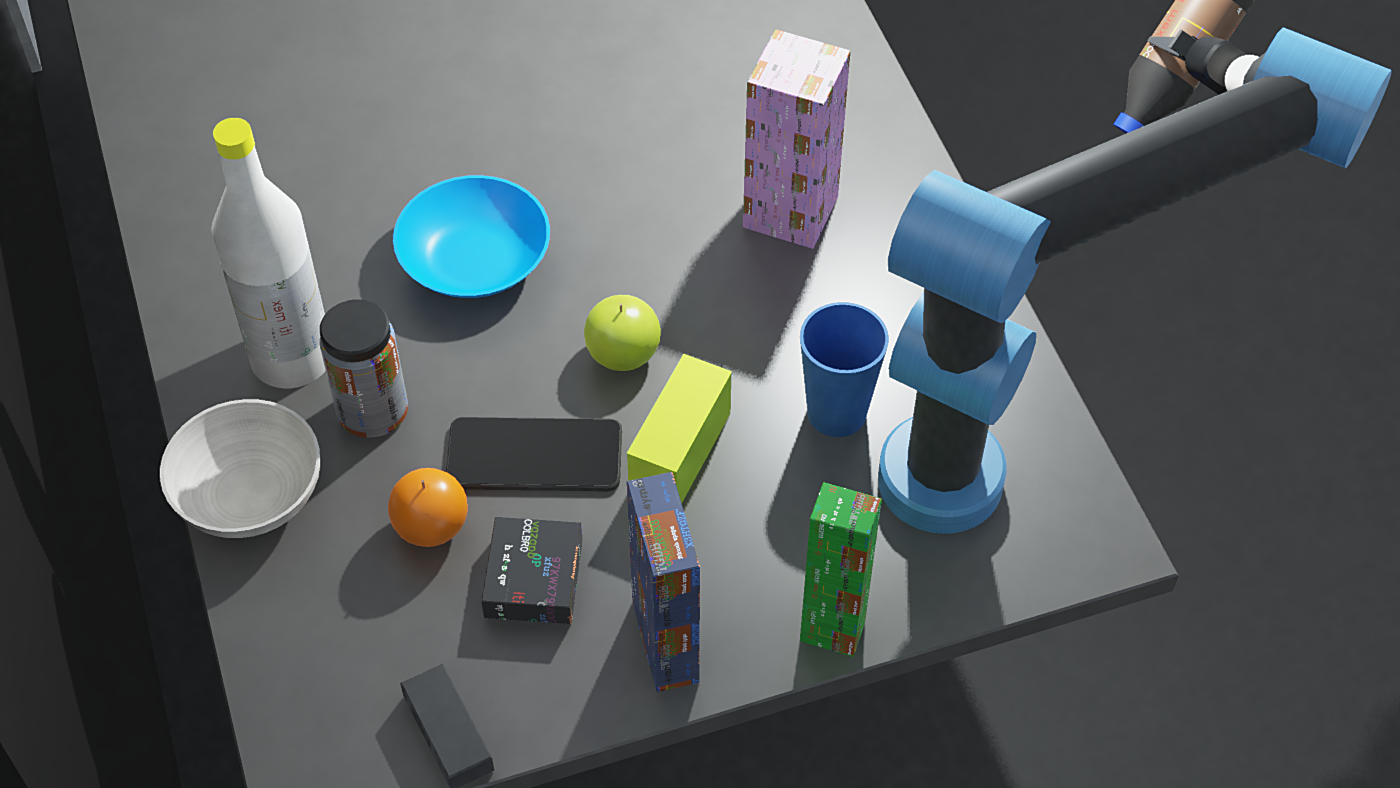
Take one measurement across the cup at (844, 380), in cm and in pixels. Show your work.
Real size ~ 12.3 cm
Endpoints: (844, 302), (844, 436)
Size in the image = 436 - 302 = 134 px
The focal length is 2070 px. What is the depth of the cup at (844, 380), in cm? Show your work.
Depth = focal length * real size / size in the image = 2070 * 12.3 / 134 = 190.0 cm
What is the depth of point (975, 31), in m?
3.138
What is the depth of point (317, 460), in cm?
178.5
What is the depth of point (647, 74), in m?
2.118
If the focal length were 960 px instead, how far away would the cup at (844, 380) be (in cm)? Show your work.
Depth = focal length * real size / size in the image = 960 * 12.3 / 134 = 88.1 cm
